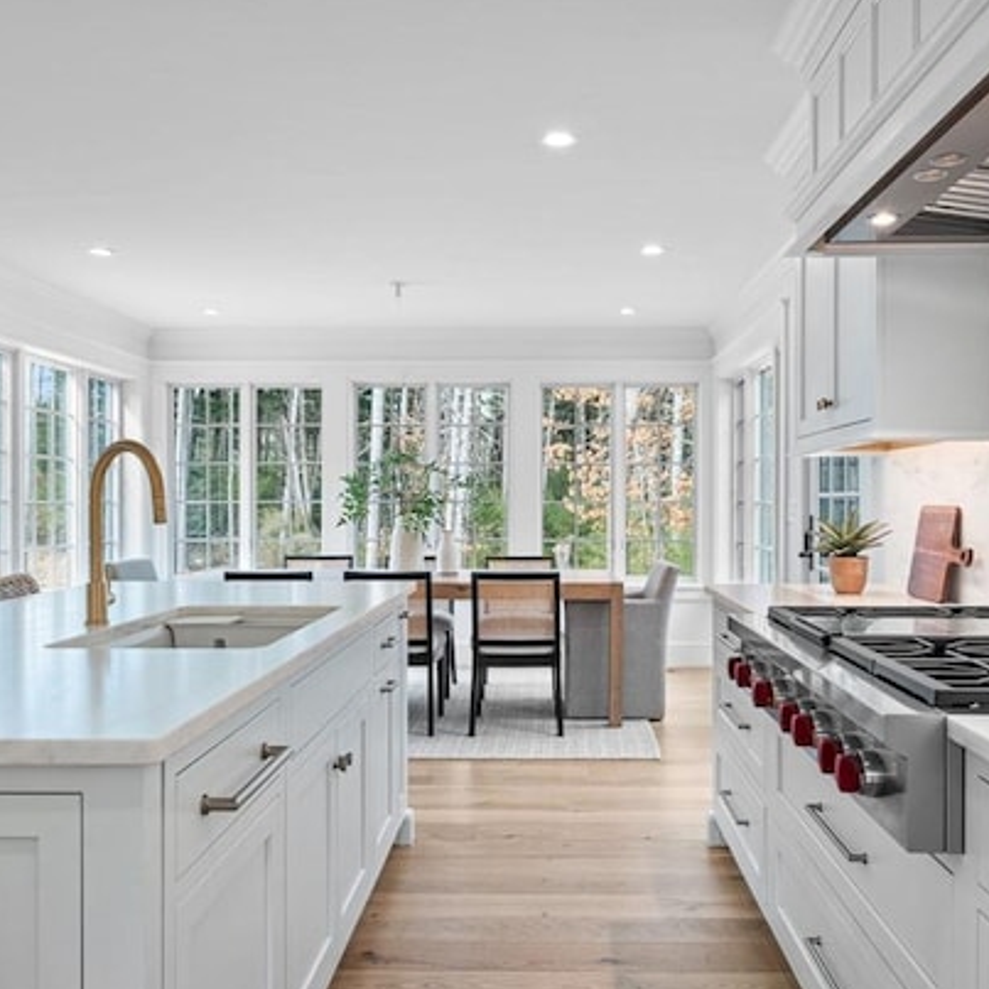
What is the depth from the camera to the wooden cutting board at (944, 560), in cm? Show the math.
Edges: (951, 505), (935, 603)
Physical span across the line of sight ≈ 29.2 cm
Span in the image = √((951 - 935)² + (603 - 505)²) = 99 px
Focal length ≈ 950 px
Depth = focal length × physical span / span in the image = 950 × 29.2 / 99 = 280.2 cm
